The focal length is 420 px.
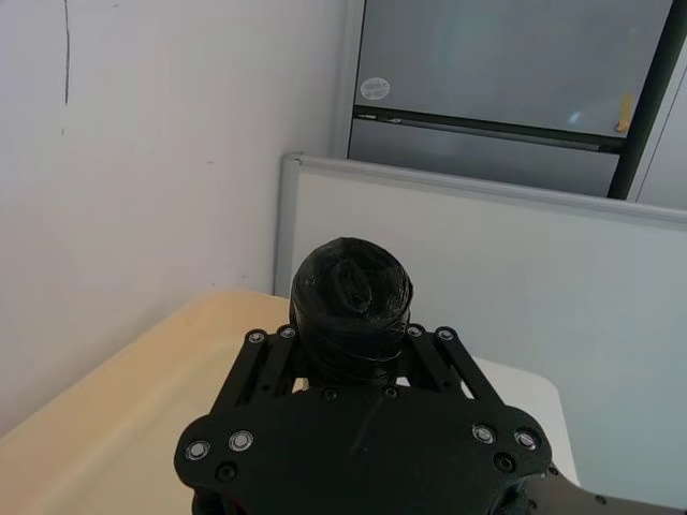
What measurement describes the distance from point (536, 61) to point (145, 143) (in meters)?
0.988

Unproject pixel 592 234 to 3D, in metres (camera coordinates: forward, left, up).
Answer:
(0.685, -0.408, 0.041)

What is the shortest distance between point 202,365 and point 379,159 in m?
0.830

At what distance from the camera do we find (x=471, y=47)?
3.482ft

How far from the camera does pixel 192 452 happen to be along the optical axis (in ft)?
0.342

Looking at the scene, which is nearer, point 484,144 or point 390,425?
point 390,425

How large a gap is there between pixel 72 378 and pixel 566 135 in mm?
1161

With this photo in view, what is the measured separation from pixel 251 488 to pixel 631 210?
74.8 centimetres

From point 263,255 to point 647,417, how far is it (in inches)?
29.77

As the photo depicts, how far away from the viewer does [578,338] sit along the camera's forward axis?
0.741 m

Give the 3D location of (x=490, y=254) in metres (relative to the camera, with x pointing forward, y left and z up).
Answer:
(0.732, -0.256, 0.008)

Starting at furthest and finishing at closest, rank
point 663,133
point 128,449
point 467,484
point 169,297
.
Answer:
point 663,133
point 169,297
point 128,449
point 467,484

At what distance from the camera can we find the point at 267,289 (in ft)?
2.730

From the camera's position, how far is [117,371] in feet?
1.472

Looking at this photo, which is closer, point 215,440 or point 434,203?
point 215,440

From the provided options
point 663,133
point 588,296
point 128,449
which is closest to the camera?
point 128,449

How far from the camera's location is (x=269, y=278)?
82.5 centimetres

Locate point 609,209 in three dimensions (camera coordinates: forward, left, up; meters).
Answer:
(0.665, -0.424, 0.079)

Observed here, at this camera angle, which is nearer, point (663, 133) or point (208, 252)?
point (208, 252)

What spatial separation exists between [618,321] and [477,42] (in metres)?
0.746

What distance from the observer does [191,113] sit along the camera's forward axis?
486 millimetres

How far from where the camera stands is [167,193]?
19.22 inches

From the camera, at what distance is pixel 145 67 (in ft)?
1.331
